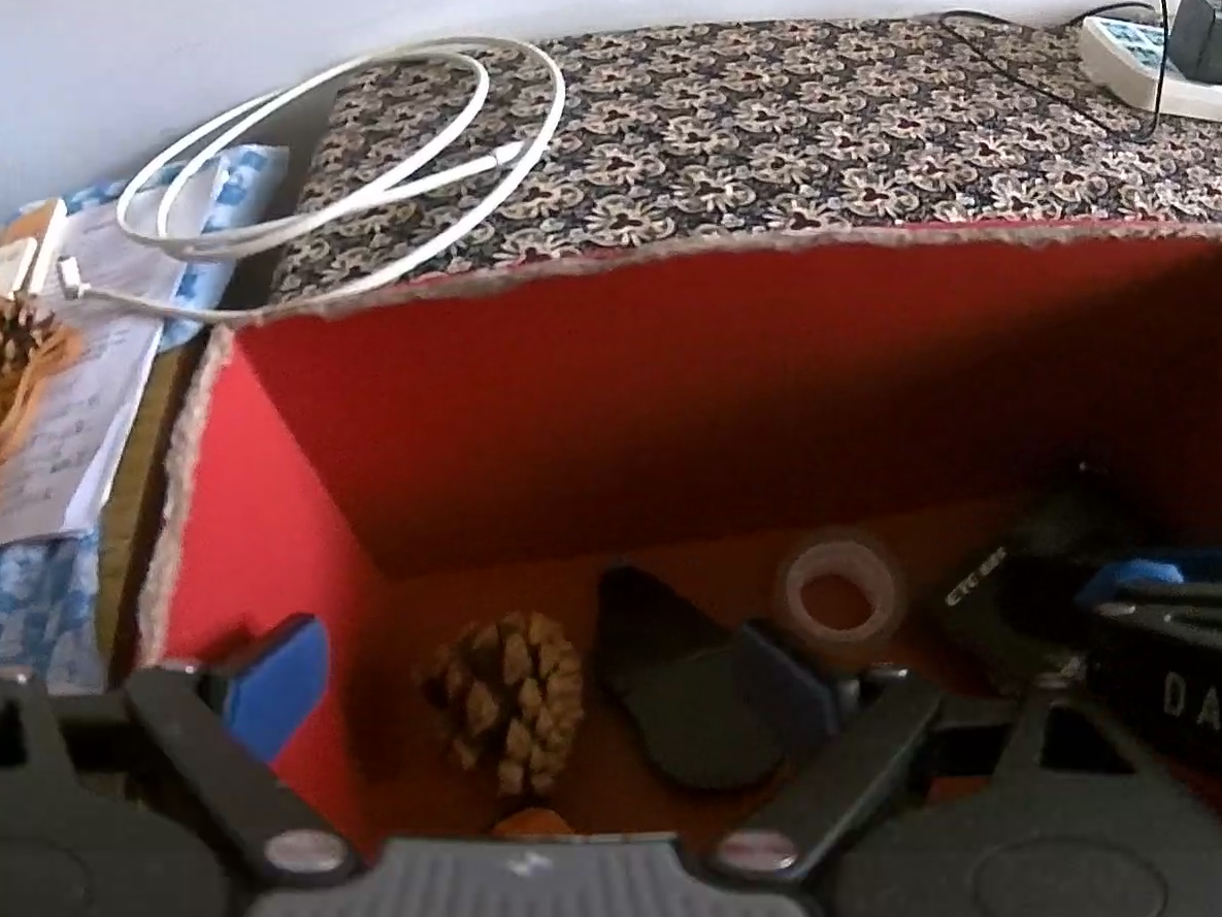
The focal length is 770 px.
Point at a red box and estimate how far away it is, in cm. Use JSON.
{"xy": [717, 372], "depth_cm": 18.3}
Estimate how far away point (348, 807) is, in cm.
19.1
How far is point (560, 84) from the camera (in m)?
0.41
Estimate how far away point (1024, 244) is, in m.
0.15
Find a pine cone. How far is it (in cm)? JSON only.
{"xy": [510, 702], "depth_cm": 18.2}
